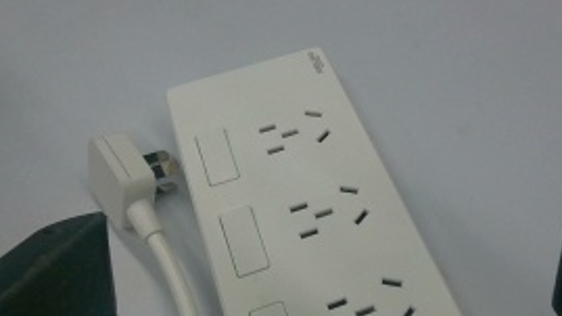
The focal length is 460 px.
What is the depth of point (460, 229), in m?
0.211
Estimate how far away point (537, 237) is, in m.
0.208
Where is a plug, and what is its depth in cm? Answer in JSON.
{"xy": [120, 176], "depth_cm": 19.0}
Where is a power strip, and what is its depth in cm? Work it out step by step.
Pixel: (339, 262)
Opposite edges: (223, 305), (425, 246)
Apparent size = sqrt((425 - 223)^2 + (305 - 246)^2) = 210 px
Physical size ≈ 8.4 cm
Depth = focal length * physical size / apparent size = 460 * 8.4 / 210 = 18.4 cm
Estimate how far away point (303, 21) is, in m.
0.279
